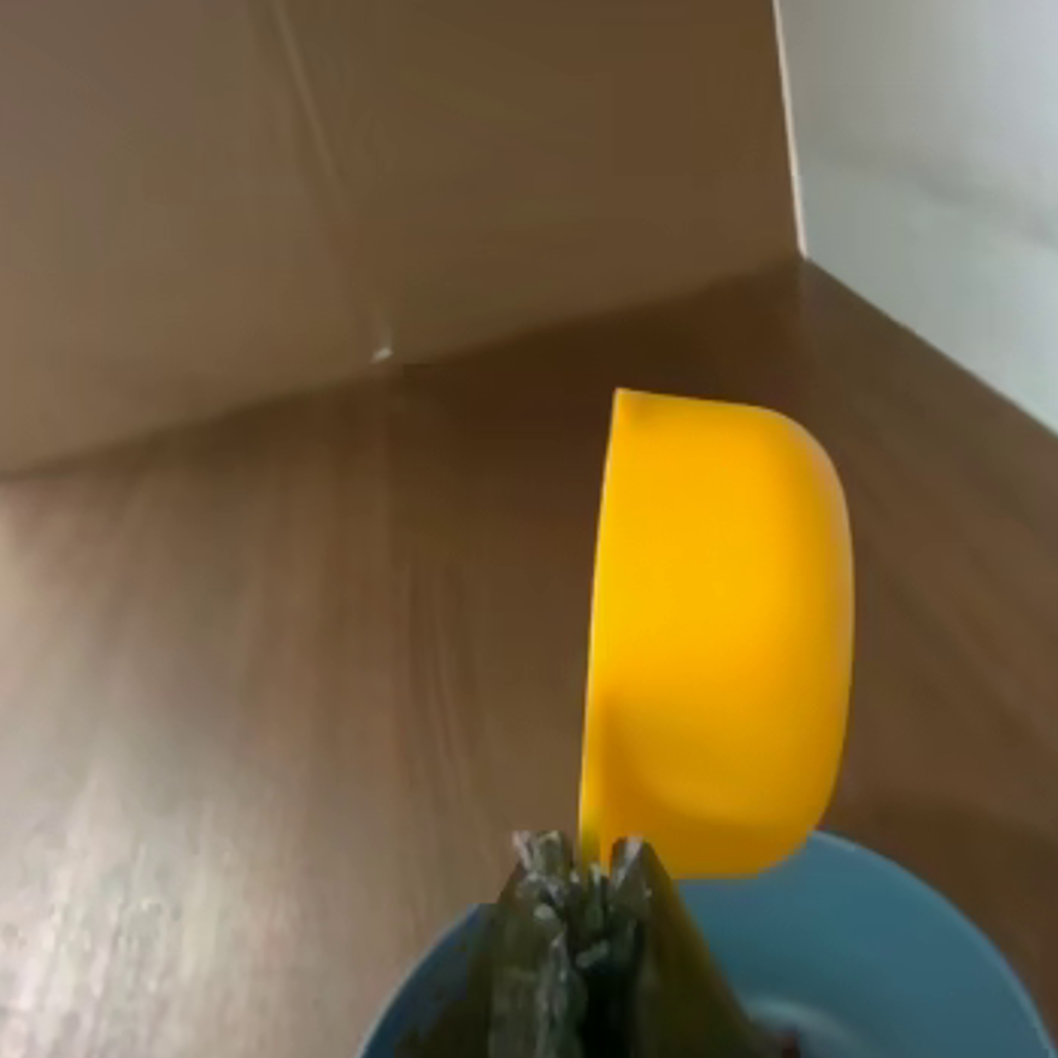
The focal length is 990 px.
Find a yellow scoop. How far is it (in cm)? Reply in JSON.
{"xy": [723, 583], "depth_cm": 10.9}
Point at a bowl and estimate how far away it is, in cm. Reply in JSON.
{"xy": [865, 968], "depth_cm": 27.2}
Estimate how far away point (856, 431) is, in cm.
67.1
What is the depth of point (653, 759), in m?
0.106
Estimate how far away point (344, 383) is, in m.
0.933
